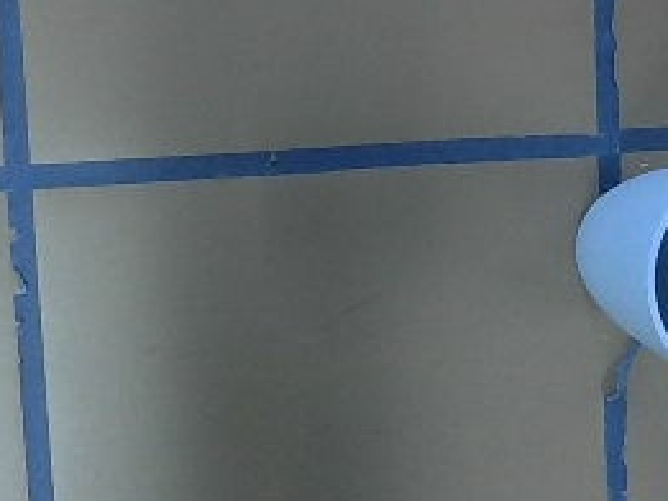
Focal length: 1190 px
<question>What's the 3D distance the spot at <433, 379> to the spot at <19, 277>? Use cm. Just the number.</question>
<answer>17.4</answer>
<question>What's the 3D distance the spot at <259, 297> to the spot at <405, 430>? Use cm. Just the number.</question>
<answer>8.3</answer>
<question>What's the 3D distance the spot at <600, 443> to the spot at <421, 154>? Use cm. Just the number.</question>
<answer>14.5</answer>
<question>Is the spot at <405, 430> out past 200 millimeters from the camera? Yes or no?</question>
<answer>Yes.</answer>
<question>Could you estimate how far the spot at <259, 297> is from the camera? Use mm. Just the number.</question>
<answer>482</answer>
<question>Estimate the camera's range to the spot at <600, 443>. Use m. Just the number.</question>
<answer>0.506</answer>
